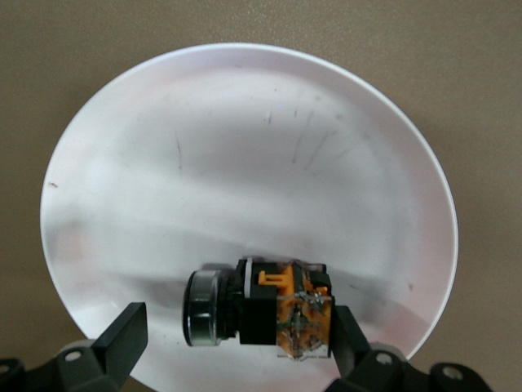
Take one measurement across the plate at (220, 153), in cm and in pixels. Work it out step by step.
Actual span ≈ 17.6 cm
Edge pixels: (41, 216), (455, 218)
Span in the image = √((455 - 41)² + (218 - 216)²) = 414 px
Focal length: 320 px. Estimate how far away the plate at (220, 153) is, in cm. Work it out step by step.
Distance from the camera = focal length · actual span / span in the image = 320 · 17.6 / 414 = 13.6 cm
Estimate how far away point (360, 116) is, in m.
0.125
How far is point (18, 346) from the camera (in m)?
0.193
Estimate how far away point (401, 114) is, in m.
0.114
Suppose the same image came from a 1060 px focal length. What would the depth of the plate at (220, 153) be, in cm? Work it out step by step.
Distance from the camera = focal length · actual span / span in the image = 1060 · 17.6 / 414 = 45.1 cm
